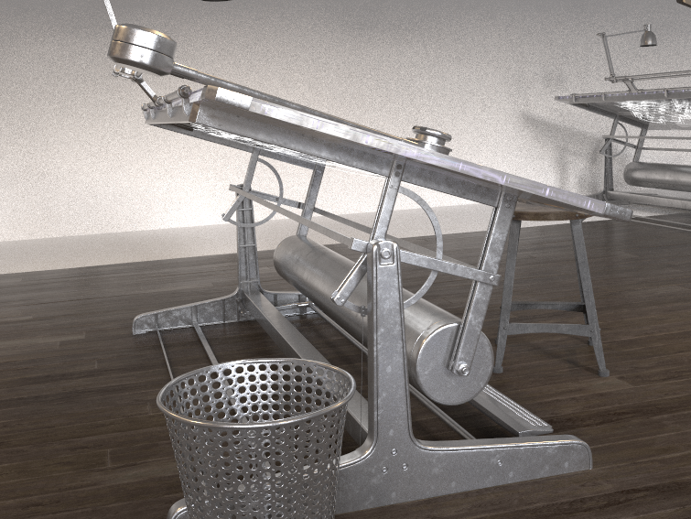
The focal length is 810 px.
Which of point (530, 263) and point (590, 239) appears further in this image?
point (590, 239)

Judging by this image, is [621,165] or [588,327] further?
[621,165]

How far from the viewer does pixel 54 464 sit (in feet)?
6.80

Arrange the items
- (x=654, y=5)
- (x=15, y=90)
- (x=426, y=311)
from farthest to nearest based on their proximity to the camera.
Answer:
(x=654, y=5) > (x=15, y=90) > (x=426, y=311)

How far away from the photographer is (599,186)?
7672mm

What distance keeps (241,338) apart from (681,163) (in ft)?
20.0

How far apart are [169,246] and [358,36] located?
253cm

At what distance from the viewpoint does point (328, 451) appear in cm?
138

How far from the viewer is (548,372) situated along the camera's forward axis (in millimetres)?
2646

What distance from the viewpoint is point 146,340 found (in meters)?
3.21

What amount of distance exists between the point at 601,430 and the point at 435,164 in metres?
1.01

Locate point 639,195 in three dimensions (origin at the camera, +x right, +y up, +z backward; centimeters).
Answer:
(223, 49, -622)

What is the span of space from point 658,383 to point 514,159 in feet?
16.6

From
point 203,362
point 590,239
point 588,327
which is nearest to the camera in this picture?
point 588,327

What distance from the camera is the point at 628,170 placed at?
6.52 metres

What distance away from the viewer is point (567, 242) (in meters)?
5.07

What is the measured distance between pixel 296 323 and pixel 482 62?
4490 mm

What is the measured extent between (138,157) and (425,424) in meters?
4.72

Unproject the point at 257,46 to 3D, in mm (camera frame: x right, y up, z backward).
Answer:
(-718, 1744, -6526)

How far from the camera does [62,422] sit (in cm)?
236

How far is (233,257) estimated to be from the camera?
5.01 m

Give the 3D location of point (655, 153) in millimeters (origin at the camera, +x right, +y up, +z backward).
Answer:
(2960, 1017, -7793)

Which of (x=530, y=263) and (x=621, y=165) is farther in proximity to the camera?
(x=621, y=165)
